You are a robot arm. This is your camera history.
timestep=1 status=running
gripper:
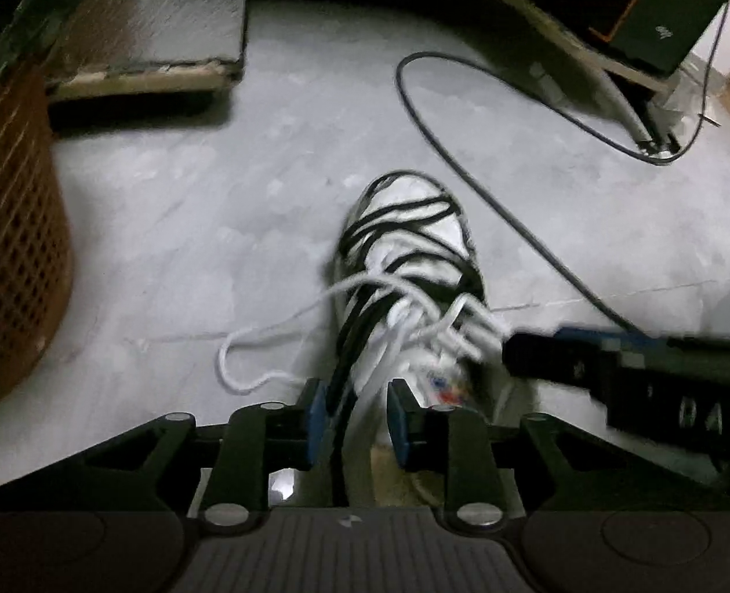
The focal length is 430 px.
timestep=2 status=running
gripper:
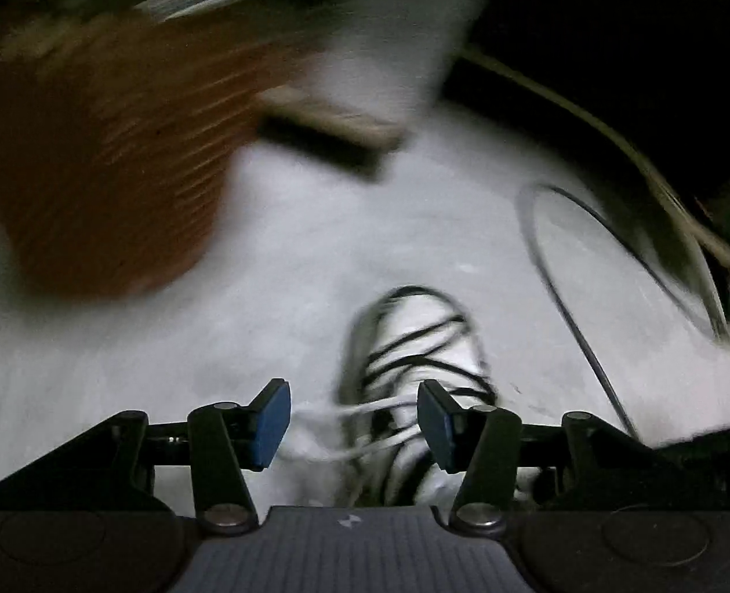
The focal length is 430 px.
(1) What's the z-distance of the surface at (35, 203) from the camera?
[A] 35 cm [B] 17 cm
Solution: [B]
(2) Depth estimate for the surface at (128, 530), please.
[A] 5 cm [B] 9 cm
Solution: [A]
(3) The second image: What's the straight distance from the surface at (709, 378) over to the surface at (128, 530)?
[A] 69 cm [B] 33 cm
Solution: [A]
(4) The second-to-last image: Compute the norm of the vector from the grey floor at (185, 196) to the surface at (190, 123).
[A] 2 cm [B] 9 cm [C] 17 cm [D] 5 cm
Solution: [B]
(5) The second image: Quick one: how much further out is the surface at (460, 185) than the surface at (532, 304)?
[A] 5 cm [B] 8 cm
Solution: [B]
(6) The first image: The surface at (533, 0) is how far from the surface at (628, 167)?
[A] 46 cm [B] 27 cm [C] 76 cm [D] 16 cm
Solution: [B]
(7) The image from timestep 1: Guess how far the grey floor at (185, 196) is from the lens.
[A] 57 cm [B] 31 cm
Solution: [B]
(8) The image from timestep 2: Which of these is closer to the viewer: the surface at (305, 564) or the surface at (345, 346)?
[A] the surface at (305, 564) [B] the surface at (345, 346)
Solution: [A]
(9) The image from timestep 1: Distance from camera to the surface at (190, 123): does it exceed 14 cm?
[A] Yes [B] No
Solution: [A]
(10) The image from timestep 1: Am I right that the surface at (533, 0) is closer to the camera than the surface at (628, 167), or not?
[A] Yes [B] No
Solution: [A]
